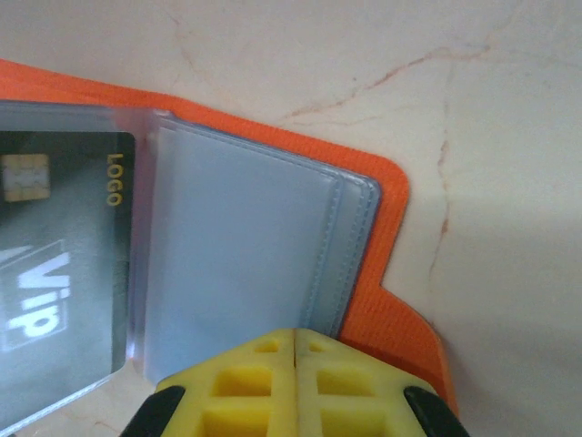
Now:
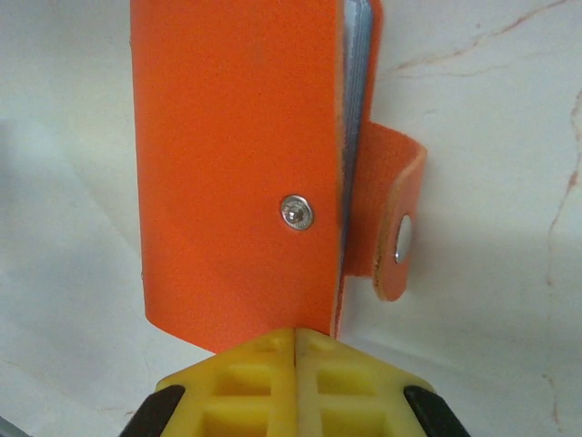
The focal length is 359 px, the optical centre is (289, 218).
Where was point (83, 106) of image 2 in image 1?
hidden
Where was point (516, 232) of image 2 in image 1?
[402, 273]
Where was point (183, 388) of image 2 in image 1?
on the gripper
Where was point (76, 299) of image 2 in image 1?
hidden
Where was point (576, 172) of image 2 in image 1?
[447, 219]
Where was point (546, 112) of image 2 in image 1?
[418, 161]
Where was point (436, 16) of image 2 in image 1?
[320, 69]
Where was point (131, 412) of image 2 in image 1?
[100, 423]
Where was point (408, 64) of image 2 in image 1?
[300, 112]
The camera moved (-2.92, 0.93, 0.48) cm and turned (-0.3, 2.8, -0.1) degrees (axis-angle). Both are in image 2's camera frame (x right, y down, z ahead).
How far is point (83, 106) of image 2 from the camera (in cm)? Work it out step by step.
Same point in image 1: hidden, so can't triangulate
Estimated depth ≈ 13.5 cm
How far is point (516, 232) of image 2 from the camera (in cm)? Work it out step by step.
Same point in image 1: (402, 273)
Lens distortion: small
Without the rotation = (402, 273) rotated by (0.3, -2.8, 0.1) degrees = (383, 271)
Parallax in x = 383 - 516 = -133 px
Pixels from centre = 383 - 289 = 94 px
Depth = (focal length * move right - pixels from centre * move ahead) / parallax = (359 * (-2.92) - 94 * 0.48) / (-133) = (-1048.28 - 45.12) / (-133) = -1093.4 / (-133) = 8.2 cm
